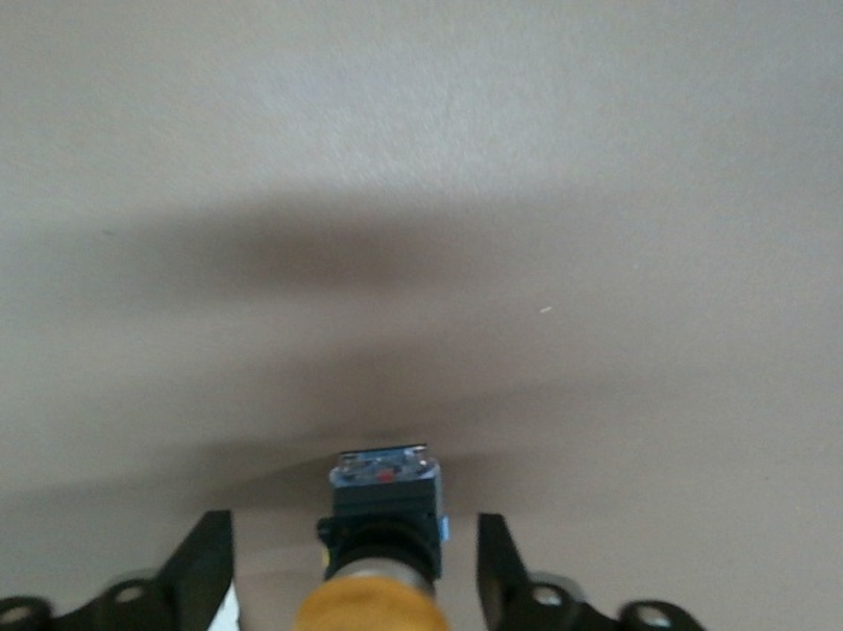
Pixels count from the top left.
whats the distance to the yellow button at (358, 626) from the gripper fingers Approximately 0.043 m
